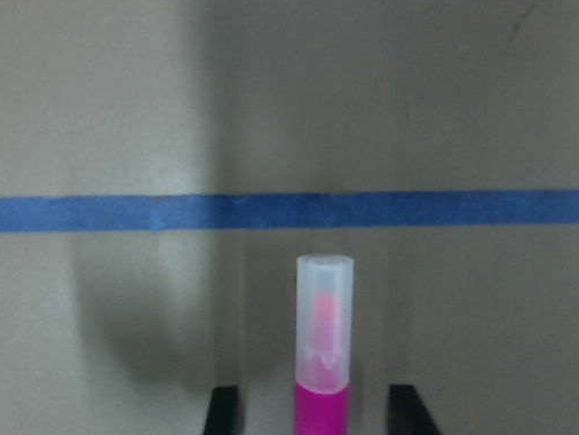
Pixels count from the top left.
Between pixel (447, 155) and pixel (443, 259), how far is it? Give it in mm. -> 31
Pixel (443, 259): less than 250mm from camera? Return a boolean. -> True
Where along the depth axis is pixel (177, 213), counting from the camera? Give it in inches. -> 6.0
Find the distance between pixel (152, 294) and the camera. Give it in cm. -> 15.4
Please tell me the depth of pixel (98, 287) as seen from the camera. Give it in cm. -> 15.3
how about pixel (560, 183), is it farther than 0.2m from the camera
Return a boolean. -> False
